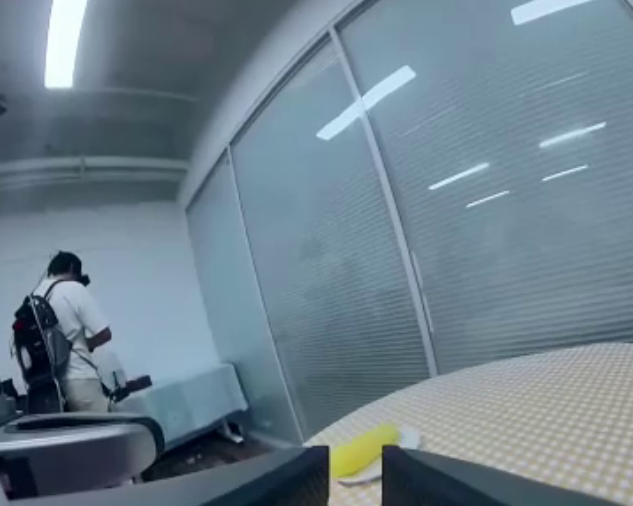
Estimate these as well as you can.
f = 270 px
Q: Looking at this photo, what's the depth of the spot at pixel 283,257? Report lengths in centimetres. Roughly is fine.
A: 152 centimeters.
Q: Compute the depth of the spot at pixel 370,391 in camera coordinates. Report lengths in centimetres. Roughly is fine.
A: 110 centimeters.
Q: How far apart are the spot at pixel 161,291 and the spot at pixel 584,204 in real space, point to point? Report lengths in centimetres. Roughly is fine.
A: 292 centimeters.
